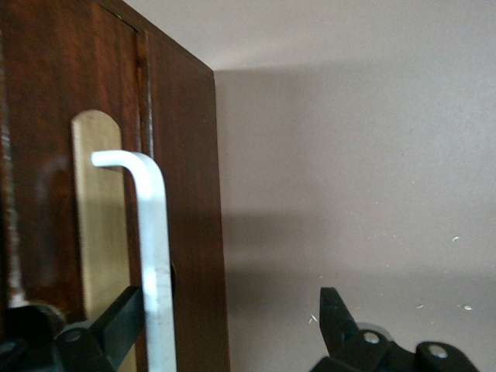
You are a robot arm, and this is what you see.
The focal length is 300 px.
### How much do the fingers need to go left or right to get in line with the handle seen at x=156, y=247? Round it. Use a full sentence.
Centering the tool tip on the handle seen at x=156, y=247 calls for a sideways translation of 0.03 m to the left.

